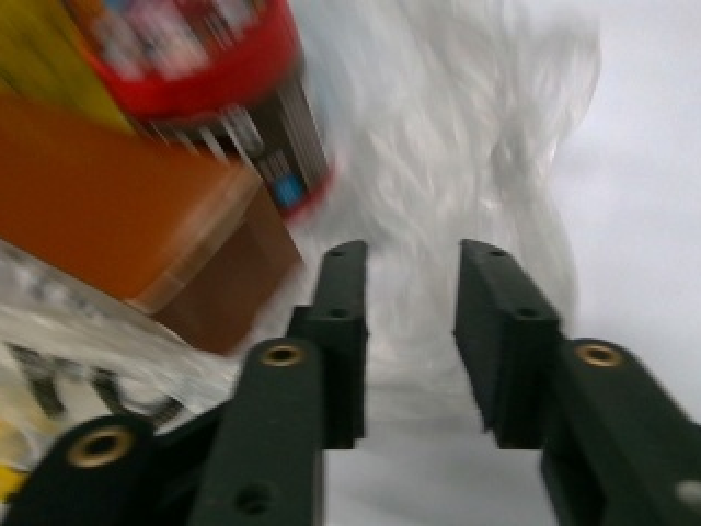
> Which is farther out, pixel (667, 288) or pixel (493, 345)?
pixel (667, 288)
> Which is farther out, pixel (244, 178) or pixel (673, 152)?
pixel (673, 152)
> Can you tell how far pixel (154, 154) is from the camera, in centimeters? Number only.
14.3
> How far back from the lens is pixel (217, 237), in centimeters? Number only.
12.6
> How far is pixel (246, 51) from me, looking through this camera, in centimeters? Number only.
13.6
